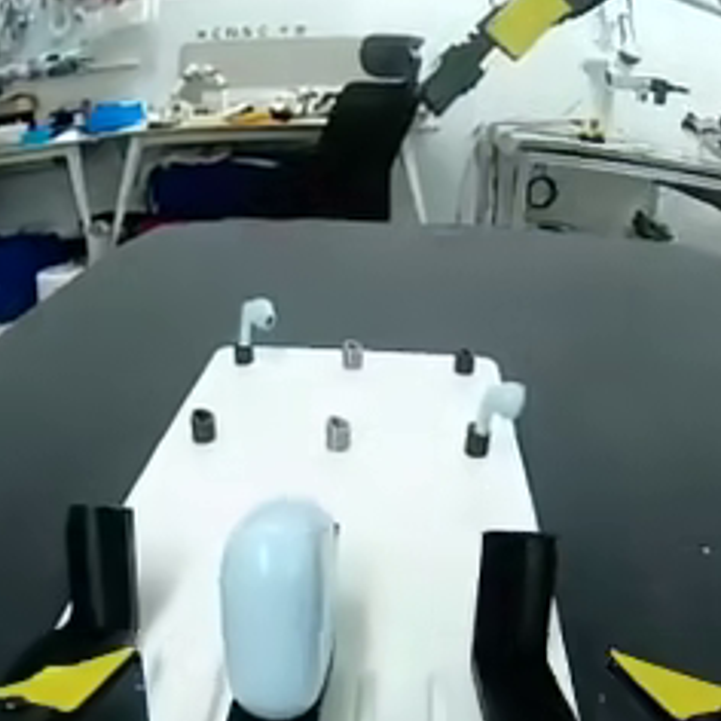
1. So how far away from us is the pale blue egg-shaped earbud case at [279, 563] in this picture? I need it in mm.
136 millimetres
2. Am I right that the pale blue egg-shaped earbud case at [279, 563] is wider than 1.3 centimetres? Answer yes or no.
Yes
